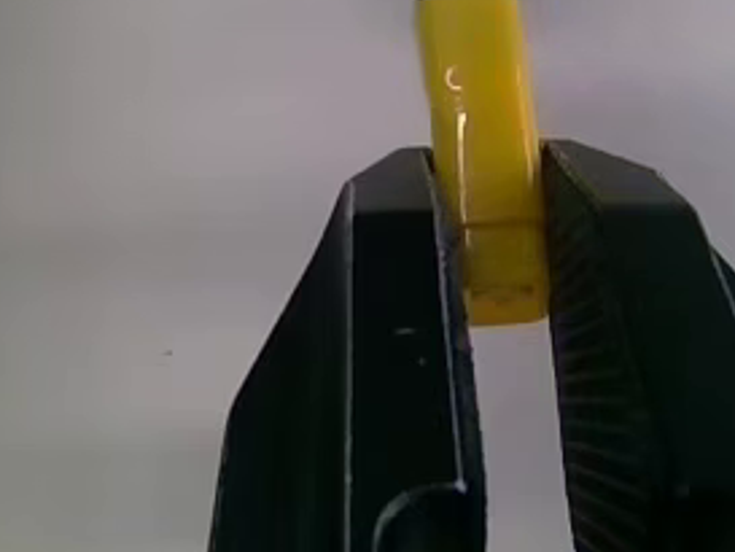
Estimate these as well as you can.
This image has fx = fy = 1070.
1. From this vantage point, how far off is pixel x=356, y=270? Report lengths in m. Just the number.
0.075
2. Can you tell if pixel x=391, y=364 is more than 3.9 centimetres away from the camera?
Yes.
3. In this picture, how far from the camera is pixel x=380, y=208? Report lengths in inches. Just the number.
3.2
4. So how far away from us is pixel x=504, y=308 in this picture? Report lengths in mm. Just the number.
97
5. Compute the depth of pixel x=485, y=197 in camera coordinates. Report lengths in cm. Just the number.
9.7
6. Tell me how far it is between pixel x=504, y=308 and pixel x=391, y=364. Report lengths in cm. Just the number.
3.0
